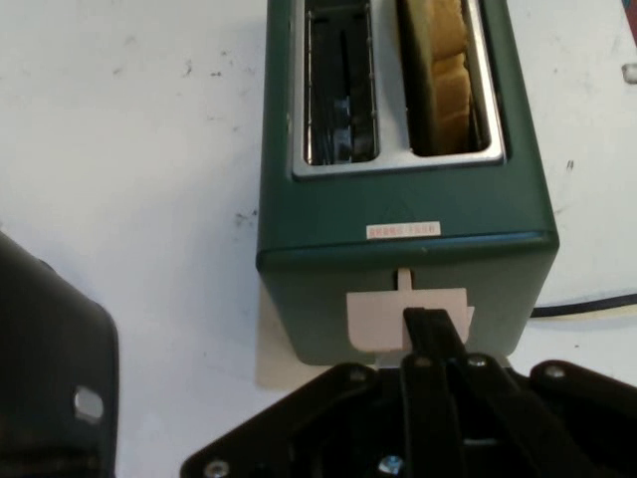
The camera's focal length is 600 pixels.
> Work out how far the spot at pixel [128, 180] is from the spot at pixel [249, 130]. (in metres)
0.105 m.
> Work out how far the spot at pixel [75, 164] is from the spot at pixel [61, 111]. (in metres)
0.065 m.
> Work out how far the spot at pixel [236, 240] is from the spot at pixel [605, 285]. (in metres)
0.255 m.
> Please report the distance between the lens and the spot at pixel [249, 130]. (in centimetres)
49.5 cm.
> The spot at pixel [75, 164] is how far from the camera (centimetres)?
50.5 cm.
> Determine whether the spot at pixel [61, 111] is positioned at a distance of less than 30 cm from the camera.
No.
